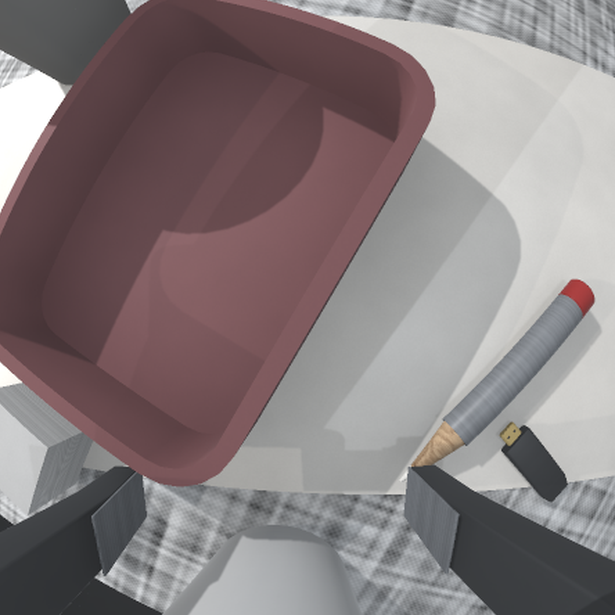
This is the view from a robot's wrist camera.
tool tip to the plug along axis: 9 millimetres.
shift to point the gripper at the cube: 95 millimetres left, 13 millimetres up.
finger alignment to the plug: 110 millimetres right, 2 millimetres up.
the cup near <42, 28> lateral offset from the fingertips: 97 millimetres left.
